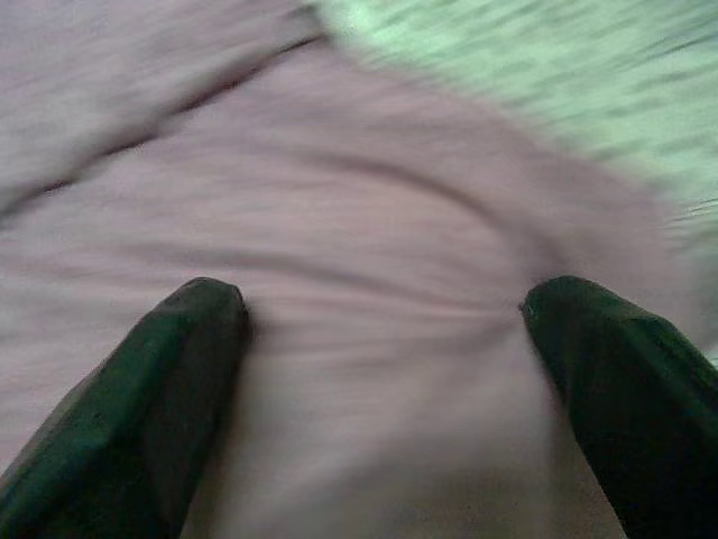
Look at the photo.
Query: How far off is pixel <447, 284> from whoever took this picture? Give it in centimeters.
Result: 10.5 centimeters.
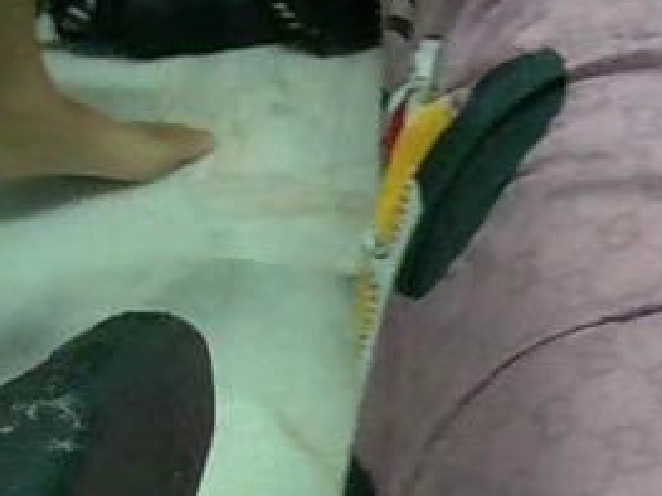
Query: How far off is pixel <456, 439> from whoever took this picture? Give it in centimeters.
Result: 29.9 centimeters.
